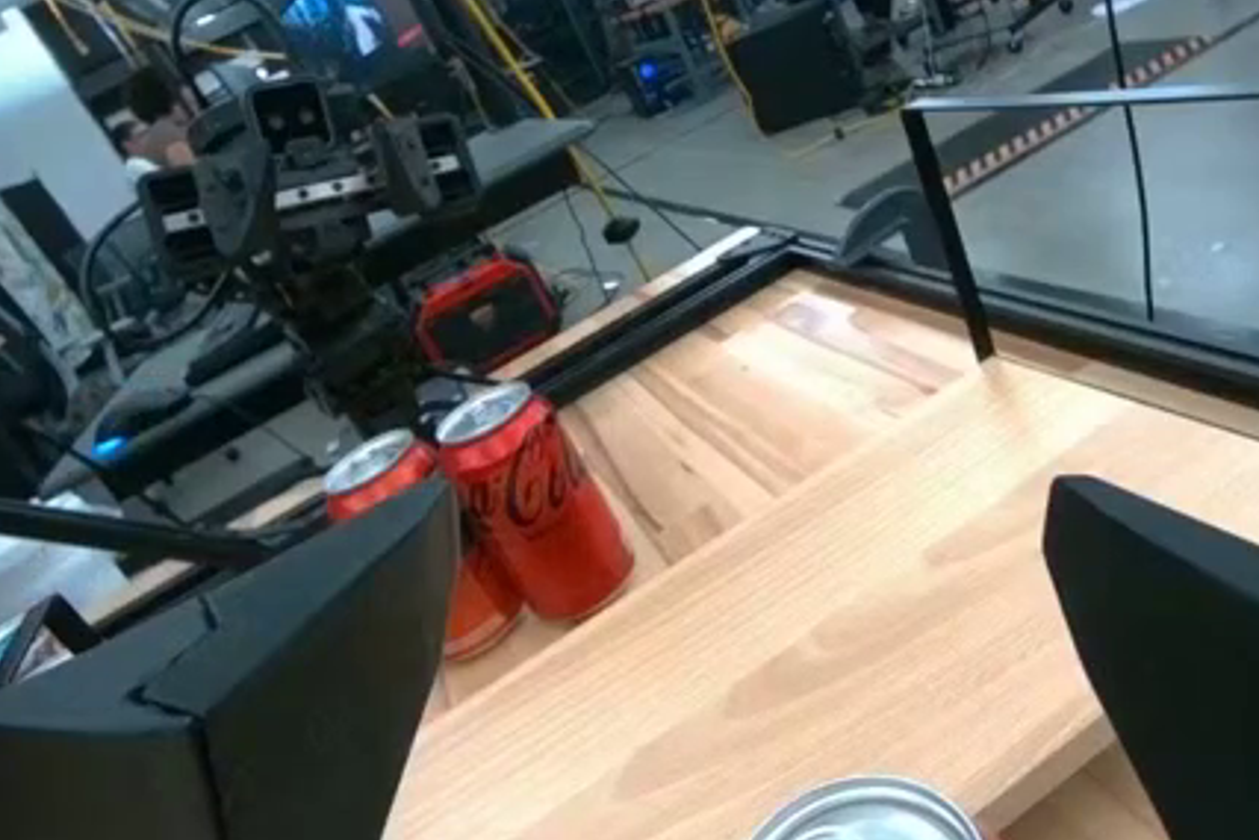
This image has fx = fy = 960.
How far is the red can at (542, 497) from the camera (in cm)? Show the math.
Physical span ≈ 6.2 cm
Endpoints: (483, 533), (587, 471)
Span in the image = √((587 − 483)² + (533 − 471)²) = 121 px
Depth = focal length × physical span / span in the image = 960 × 6.2 / 121 = 49.2 cm
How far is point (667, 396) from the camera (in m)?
0.729
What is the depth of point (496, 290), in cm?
359.6
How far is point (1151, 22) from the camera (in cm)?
364.2
